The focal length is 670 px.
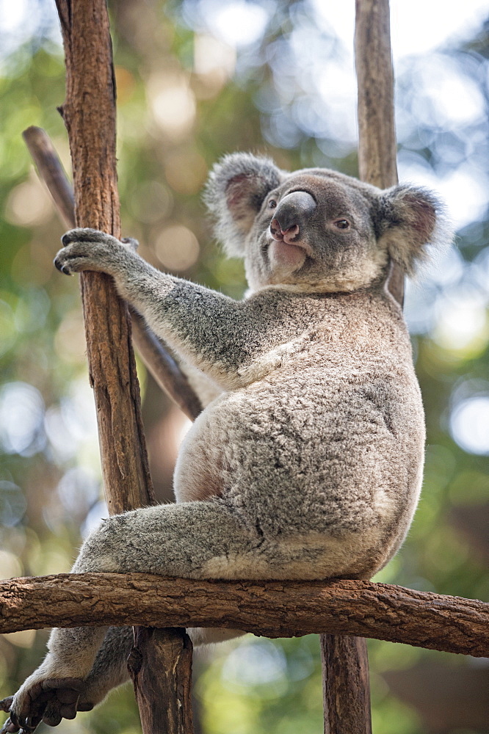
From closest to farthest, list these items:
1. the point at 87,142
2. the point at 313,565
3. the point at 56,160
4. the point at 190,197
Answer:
1. the point at 313,565
2. the point at 87,142
3. the point at 56,160
4. the point at 190,197

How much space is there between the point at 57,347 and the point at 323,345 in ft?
19.9

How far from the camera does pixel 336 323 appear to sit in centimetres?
312

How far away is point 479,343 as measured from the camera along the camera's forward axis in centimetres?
878

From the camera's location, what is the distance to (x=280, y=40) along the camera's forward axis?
9.20 m

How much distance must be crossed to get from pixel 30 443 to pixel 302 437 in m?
6.92

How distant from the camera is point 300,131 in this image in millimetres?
8938

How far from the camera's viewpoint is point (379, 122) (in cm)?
409

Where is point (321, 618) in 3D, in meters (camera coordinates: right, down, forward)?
(0.29, 0.94, 2.50)

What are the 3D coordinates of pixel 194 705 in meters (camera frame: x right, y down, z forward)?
(-0.47, 3.22, 6.34)

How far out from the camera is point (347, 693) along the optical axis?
3.22 metres

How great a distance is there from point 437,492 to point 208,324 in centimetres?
590

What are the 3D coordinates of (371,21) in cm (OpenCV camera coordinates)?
(80, -217, 420)

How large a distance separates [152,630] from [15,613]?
60cm

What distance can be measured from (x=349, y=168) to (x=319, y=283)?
228 inches

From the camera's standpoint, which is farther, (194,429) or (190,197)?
(190,197)

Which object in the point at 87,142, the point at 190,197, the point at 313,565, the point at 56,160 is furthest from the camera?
the point at 190,197

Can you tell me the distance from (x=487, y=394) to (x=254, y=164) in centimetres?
597

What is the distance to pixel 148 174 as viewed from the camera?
8.02 m

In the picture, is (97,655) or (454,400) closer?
(97,655)

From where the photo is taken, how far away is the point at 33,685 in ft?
8.52

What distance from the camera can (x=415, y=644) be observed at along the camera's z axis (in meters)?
2.54

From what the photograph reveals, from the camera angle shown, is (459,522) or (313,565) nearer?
(313,565)
